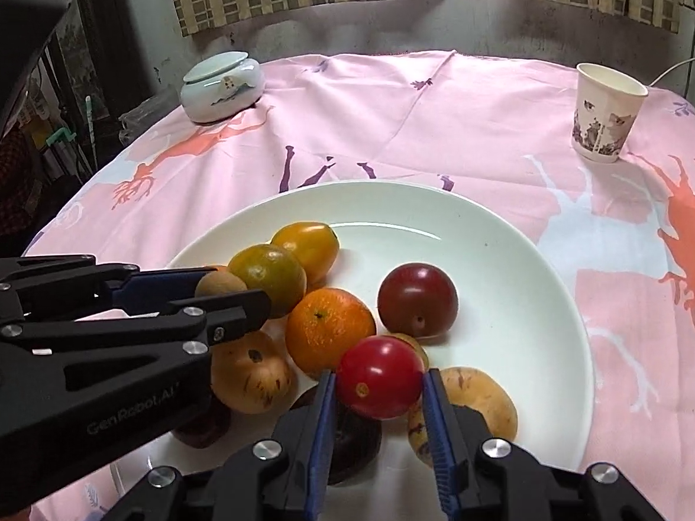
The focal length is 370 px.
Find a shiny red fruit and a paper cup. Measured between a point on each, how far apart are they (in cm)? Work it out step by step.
Shiny red fruit: pixel (381, 382), depth ≈ 11.2 cm
Paper cup: pixel (609, 116), depth ≈ 25.1 cm
Offset across the image ≈ 27.3 cm
Depth offset = 25.1 - 11.2 = 13.9 cm
Straight-line distance = sqrt(offset across the image^2 + depth offset^2) = sqrt(27.3^2 + 13.9^2) = 30.6 cm
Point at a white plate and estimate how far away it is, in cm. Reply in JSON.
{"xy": [506, 317], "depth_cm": 18.8}
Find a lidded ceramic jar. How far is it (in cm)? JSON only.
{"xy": [222, 86], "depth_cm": 42.9}
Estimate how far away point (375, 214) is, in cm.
24.0
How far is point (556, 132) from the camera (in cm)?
32.6
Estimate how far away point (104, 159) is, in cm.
125.5
